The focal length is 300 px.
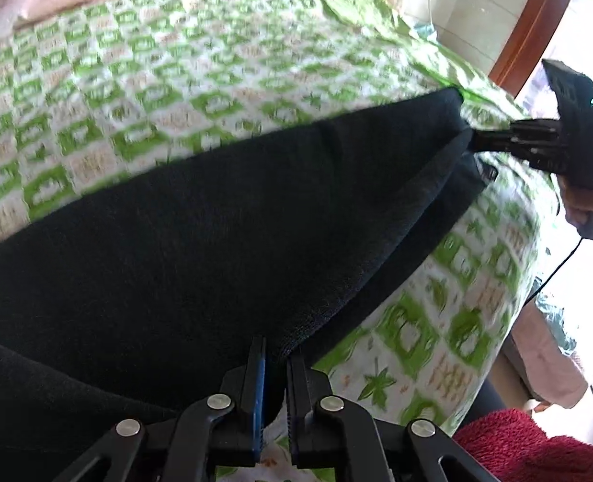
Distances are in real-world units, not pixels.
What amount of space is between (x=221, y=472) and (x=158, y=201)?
13.6 centimetres

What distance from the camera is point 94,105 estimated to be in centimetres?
20.8

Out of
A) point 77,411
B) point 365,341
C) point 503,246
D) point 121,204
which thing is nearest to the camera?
point 77,411

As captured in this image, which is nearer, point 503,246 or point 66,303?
point 66,303

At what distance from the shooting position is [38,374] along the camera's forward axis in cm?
8.1

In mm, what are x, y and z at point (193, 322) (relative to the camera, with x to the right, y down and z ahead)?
(-45, 36, 122)

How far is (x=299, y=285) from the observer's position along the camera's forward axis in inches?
5.65

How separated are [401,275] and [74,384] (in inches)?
7.46

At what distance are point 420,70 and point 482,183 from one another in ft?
0.943

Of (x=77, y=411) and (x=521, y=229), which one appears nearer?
(x=77, y=411)

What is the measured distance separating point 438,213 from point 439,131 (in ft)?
0.295

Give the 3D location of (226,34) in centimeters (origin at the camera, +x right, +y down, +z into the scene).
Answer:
(-9.4, -30.5, 34.6)

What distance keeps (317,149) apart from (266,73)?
0.592ft

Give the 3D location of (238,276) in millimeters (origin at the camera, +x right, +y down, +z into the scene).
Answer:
(-27, 16, 137)

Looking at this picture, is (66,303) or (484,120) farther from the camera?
(484,120)

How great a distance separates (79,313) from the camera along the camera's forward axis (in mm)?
104

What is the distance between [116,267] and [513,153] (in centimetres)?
34.5

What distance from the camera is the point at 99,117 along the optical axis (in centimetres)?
20.2

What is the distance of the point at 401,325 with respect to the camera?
16.6 cm

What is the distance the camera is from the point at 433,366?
0.159m

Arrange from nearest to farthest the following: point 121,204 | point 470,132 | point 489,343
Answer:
point 121,204 → point 489,343 → point 470,132

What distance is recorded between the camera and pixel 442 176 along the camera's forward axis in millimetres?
189

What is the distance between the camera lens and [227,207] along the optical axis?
0.491 feet
